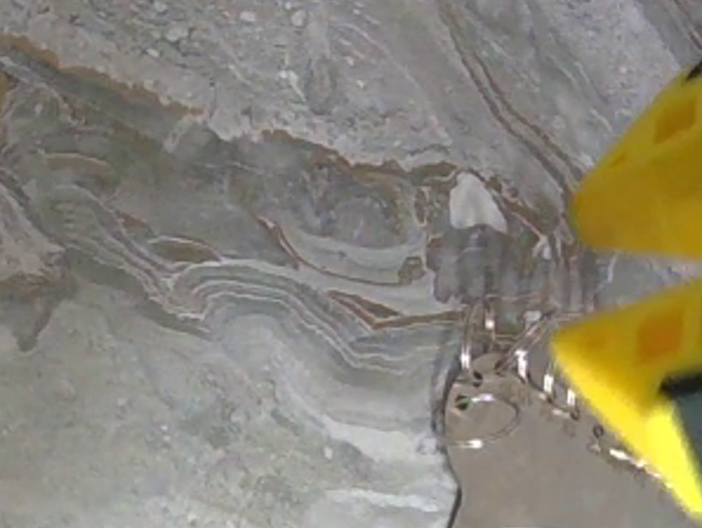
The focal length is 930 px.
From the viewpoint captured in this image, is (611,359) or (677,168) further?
(677,168)

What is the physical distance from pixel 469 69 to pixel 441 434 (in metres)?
0.113

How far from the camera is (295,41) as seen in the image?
0.807 feet

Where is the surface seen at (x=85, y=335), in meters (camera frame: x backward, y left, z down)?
(-0.190, 0.055, 0.015)

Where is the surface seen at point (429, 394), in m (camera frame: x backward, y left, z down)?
(-0.237, -0.020, 0.034)

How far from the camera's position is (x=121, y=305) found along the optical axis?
0.197 meters

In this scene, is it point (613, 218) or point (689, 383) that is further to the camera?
point (613, 218)

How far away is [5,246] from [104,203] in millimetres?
24

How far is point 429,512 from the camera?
22.6cm

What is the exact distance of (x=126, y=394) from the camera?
19.1 cm

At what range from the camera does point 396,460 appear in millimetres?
225

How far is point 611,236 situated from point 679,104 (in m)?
0.031

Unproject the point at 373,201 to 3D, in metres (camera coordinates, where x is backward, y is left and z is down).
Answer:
(-0.245, -0.006, -0.016)

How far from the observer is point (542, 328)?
0.879ft

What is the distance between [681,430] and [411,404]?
96mm

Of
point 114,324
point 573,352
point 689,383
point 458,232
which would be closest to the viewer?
point 689,383

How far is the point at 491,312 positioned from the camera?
0.846 feet

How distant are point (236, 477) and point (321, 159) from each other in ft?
0.280

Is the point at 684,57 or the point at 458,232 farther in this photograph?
the point at 684,57

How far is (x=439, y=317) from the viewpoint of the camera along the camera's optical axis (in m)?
0.247

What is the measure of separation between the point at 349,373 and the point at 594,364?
0.077 metres

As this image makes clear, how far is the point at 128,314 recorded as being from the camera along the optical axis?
19.7 centimetres

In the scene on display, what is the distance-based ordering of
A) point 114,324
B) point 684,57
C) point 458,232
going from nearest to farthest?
point 114,324 < point 458,232 < point 684,57
